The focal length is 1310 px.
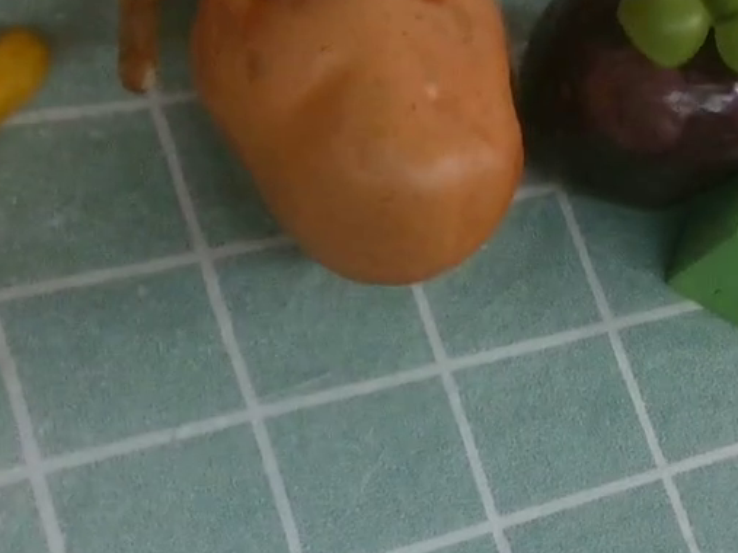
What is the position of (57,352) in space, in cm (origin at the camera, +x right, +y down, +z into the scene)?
(-6.9, 1.7, 29.5)

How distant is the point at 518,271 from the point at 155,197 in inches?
3.69

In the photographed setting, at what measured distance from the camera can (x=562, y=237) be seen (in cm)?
34.6

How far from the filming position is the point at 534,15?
373 mm

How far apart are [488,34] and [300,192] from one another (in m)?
0.055

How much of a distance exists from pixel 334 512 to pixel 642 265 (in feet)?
0.362

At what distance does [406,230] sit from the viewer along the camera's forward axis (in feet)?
0.903

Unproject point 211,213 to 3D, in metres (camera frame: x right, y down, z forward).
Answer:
(-0.038, -0.015, 0.319)

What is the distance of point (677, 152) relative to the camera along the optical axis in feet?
1.010

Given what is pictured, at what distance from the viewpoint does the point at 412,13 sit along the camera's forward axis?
278 millimetres

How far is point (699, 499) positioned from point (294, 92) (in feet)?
0.483

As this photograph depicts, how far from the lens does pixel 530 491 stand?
0.315 metres

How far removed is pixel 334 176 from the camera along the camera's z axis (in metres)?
0.272

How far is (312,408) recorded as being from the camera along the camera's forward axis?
0.307 metres

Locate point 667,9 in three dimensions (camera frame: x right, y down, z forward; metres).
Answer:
(0.066, -0.059, 0.295)

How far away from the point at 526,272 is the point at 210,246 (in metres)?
0.082

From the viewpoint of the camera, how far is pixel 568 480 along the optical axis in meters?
0.319
